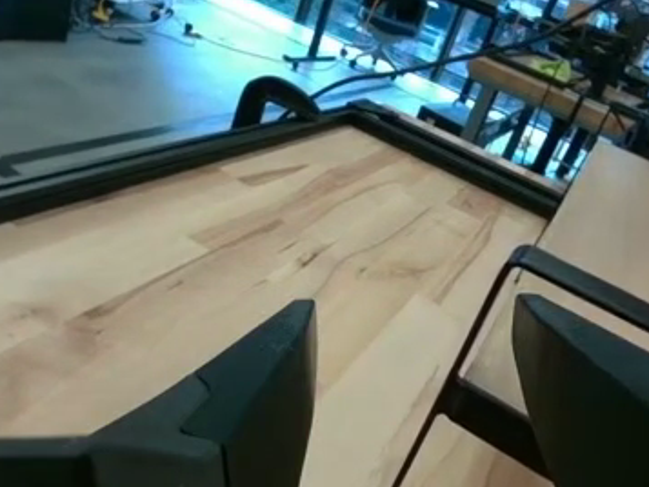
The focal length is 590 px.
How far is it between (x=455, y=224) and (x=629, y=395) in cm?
55.1

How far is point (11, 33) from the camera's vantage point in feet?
8.887

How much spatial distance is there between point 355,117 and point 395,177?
0.161 meters

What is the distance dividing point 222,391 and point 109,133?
237.8 centimetres

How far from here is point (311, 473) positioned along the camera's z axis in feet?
0.925

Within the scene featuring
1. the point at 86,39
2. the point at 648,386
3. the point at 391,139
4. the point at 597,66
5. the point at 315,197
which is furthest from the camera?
the point at 86,39

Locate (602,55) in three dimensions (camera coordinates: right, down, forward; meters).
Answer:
(1.041, -0.703, 2.108)

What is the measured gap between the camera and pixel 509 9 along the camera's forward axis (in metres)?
3.302

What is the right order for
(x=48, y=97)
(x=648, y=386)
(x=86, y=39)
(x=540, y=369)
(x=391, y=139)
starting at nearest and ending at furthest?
(x=648, y=386) < (x=540, y=369) < (x=391, y=139) < (x=48, y=97) < (x=86, y=39)

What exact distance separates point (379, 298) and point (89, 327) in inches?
7.84

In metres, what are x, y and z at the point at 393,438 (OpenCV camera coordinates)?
(0.038, 0.104, 0.317)

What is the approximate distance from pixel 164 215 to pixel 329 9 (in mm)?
3767

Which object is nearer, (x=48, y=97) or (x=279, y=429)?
(x=279, y=429)

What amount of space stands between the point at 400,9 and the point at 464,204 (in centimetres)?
332.7

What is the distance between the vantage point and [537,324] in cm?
9.2

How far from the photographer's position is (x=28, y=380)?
0.280 m

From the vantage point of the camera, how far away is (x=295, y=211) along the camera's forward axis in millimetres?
517

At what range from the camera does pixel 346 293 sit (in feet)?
1.403

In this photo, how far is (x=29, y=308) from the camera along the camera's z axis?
1.051 feet

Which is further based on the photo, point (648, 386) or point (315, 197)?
point (315, 197)

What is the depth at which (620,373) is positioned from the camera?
0.234 ft

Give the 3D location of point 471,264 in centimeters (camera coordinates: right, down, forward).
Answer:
(13.6, 1.9, 53.5)

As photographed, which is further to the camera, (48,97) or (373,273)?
(48,97)
